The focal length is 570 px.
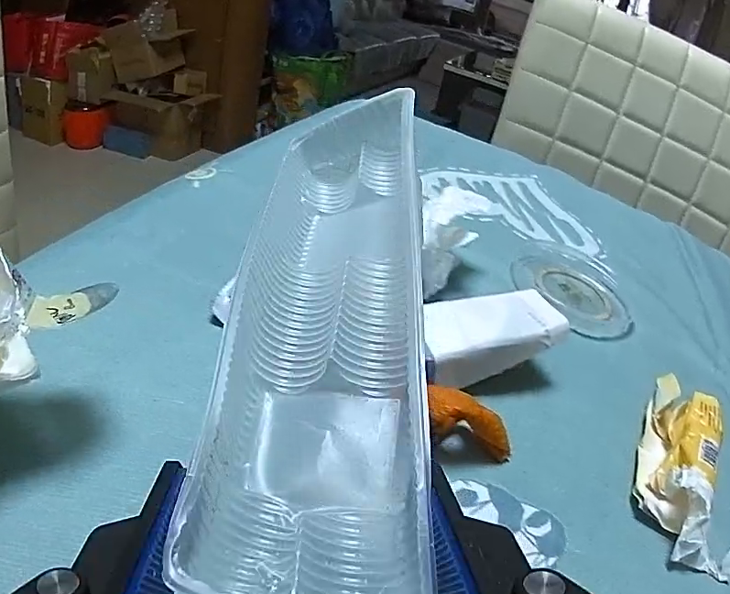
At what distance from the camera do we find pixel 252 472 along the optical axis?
12.4 centimetres

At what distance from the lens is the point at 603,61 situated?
0.593 metres

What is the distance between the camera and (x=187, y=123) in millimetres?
2125

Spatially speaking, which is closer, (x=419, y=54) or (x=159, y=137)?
(x=159, y=137)

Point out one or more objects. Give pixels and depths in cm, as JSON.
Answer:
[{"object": "crumpled tissue", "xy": [442, 225], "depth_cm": 27.1}, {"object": "yellow packet", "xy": [681, 462], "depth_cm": 20.9}, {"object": "tray", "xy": [331, 388], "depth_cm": 14.2}]

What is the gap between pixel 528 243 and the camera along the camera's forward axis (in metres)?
0.390

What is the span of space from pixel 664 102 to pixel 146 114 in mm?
1976

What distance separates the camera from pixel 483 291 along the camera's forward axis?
0.320m

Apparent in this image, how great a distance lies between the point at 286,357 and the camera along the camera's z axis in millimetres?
148

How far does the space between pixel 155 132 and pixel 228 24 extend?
52.5cm

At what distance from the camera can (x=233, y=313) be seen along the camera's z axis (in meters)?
0.157

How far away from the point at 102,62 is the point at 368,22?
2.490 m

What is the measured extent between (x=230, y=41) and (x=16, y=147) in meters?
1.020

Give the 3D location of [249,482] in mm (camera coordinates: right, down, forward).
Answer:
(-26, 42, 122)

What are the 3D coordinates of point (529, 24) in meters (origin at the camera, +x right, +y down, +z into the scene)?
(0.204, -0.328, 0.605)

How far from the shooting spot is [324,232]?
18.4cm

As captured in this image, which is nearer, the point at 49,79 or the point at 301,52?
the point at 49,79

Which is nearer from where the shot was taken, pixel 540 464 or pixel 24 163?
pixel 540 464
